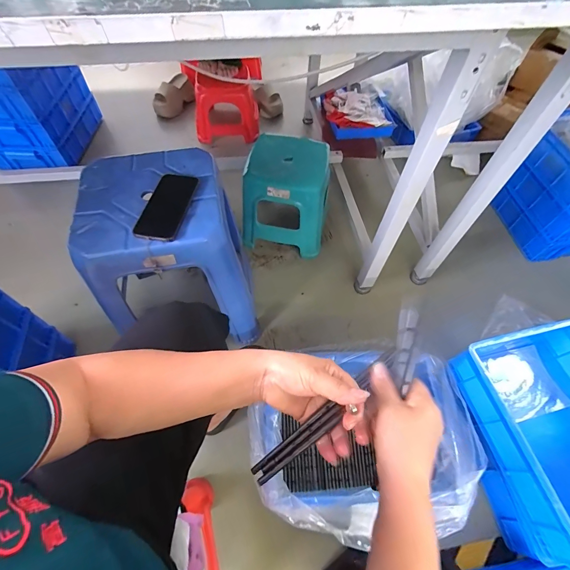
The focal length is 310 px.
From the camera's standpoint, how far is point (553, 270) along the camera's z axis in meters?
1.075

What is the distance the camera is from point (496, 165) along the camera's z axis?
647 millimetres

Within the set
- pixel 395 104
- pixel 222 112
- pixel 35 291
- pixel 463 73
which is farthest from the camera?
pixel 222 112

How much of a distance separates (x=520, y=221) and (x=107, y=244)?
1288mm

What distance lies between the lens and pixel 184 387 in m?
0.335

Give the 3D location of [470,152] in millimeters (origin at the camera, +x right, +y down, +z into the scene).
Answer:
(745, -532, 1245)

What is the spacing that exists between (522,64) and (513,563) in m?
1.795

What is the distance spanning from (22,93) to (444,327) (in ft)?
5.605

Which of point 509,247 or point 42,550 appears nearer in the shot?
point 42,550

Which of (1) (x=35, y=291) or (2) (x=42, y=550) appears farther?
(1) (x=35, y=291)

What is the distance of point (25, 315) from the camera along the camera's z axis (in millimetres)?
717

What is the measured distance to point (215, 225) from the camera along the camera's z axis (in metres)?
0.581

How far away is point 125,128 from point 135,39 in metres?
1.555

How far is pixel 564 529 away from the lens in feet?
1.789

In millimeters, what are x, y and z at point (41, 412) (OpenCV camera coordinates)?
(-210, 110, 267)

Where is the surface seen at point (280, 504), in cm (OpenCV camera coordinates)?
(-0.9, 43.5, 61.4)

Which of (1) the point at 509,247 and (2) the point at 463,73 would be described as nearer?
(2) the point at 463,73

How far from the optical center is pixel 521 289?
1.057 meters

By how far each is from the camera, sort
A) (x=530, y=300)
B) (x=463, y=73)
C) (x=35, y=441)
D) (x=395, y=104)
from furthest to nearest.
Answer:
(x=395, y=104)
(x=530, y=300)
(x=463, y=73)
(x=35, y=441)

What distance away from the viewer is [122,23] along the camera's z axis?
27.4cm

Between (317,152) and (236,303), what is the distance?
524 mm

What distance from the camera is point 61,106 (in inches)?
48.63

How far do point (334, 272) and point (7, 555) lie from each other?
2.986 ft
